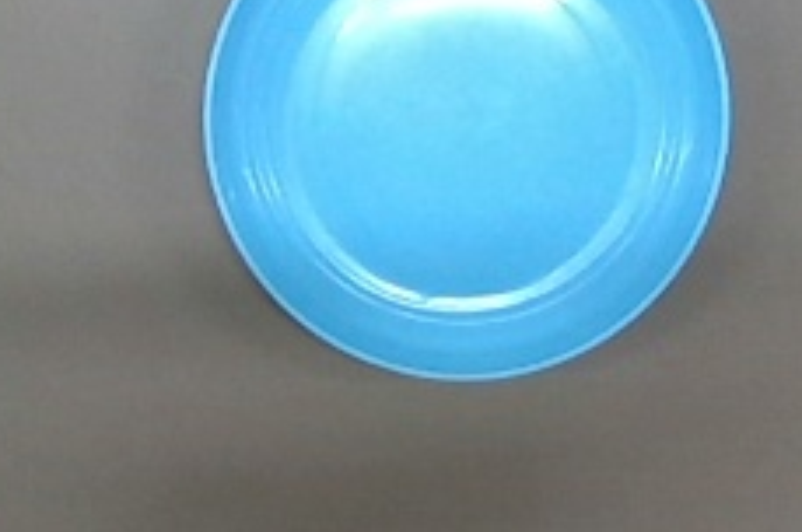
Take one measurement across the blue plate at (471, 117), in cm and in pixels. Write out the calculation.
Physical size ≈ 19.8 cm
Edge pixels: (204, 117), (733, 117)
Size in the image = 733 - 204 = 529 px
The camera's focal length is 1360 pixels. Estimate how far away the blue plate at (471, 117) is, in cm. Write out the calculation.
Distance from the camera = focal length × physical size / size in the image = 1360 × 19.8 / 529 = 50.9 cm
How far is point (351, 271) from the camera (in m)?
0.530
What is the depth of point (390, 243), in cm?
53.1
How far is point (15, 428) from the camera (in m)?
0.545
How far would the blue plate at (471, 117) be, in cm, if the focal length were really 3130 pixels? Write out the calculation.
Distance from the camera = focal length × physical size / size in the image = 3130 × 19.8 / 529 = 117.2 cm
